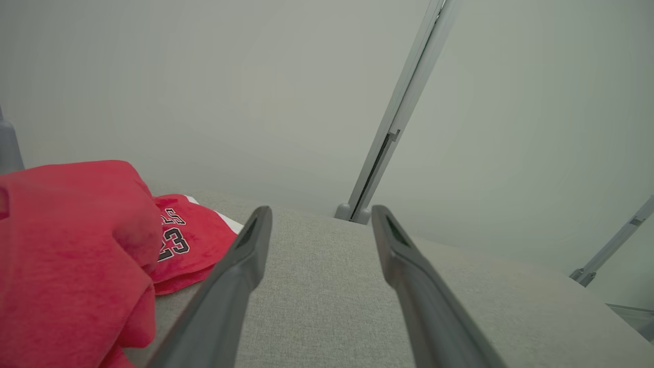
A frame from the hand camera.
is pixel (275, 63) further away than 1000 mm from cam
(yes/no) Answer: no
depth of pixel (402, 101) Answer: approx. 66.7 cm
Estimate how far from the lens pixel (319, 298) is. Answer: approx. 28.0 cm
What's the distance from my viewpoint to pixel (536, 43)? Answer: approx. 60.7 cm
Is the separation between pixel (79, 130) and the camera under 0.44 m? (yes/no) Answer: no
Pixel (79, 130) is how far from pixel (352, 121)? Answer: approx. 72.4 cm
